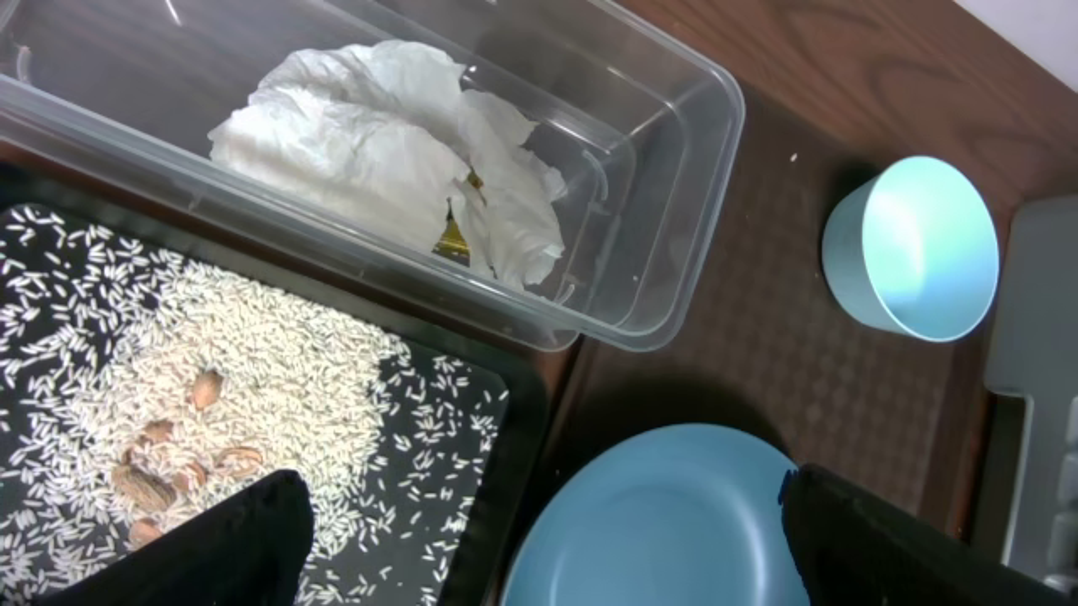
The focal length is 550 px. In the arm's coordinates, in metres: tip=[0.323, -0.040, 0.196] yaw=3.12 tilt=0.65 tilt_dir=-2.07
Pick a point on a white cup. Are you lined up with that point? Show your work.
White cup: pixel (912, 249)
Going straight down, the gripper lands at: (412, 407)
Gap right in the picture: about 0.346 m
Gap up in the picture: about 0.107 m
Picture right, in the arm's axes = (cos(yaw), sin(yaw)) = (cos(3.12), sin(3.12)) = (-1.000, 0.022)
Picture up, in the arm's axes = (-sin(yaw), cos(yaw)) = (-0.022, -1.000)
Move = gap right * picture right + gap up * picture up = 0.346 * (-1.000, 0.022) + 0.107 * (-0.022, -1.000) = (-0.348, -0.099) m
New position = tip + move = (0.323, -0.040) + (-0.348, -0.099) = (-0.025, -0.139) m
Distance to move = sqrt((-0.348)^2 + (-0.099)^2) = 0.362 m
Lined up (within 0.02 m)? 0.362 >= 0.02, so no
